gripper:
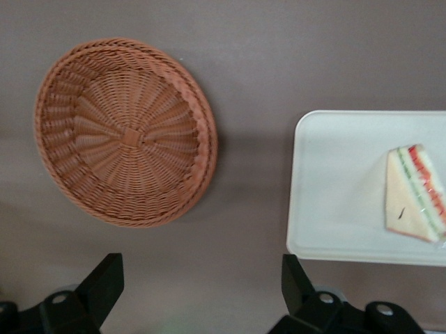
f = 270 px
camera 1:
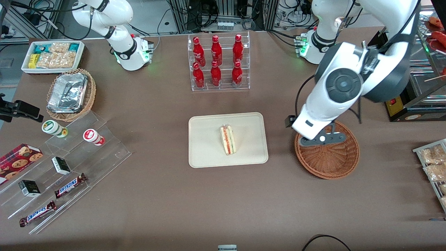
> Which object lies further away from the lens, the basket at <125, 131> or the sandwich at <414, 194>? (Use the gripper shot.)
basket
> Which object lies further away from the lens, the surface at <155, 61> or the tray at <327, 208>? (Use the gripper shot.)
tray at <327, 208>
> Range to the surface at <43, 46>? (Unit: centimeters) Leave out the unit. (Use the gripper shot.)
43.6
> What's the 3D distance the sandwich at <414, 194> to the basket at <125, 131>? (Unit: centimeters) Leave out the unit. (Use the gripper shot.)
45.7
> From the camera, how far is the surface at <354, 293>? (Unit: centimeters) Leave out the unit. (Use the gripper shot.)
51.5
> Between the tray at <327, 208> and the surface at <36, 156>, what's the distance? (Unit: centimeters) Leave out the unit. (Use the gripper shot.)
53.5
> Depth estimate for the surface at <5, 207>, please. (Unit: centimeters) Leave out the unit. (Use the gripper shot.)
53.7
